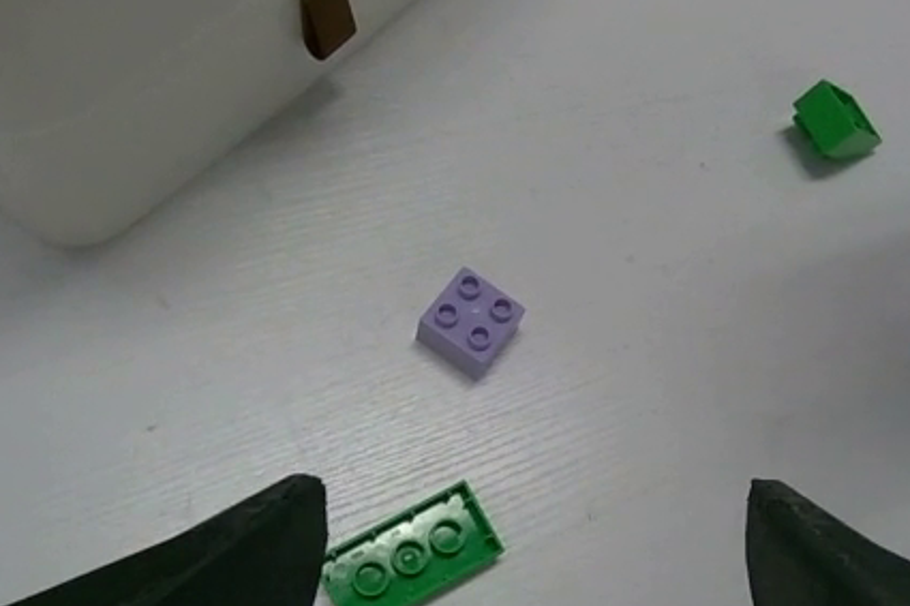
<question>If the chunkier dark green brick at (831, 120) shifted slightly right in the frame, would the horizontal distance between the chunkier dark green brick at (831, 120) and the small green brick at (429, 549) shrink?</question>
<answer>No</answer>
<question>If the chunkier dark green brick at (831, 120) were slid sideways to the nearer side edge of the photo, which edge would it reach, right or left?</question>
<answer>Right</answer>
